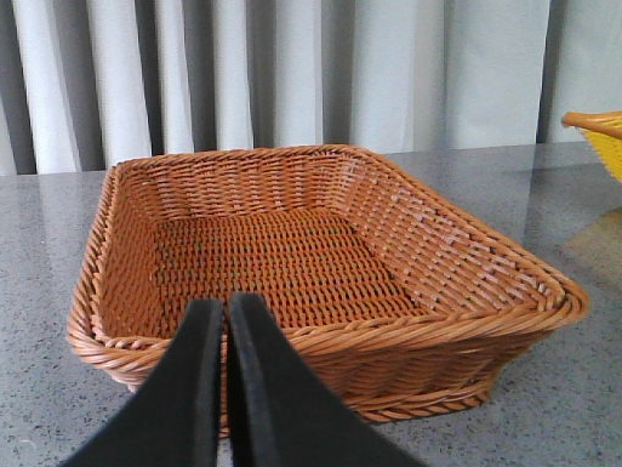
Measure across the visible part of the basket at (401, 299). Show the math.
True size ≈ 25.6 cm
Edge pixels: (87, 245), (583, 314)
Apparent size = √((583 - 87)² + (314 - 245)²) = 501 px
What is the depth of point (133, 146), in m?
0.77
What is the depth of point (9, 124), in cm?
75.7
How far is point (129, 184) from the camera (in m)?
0.52
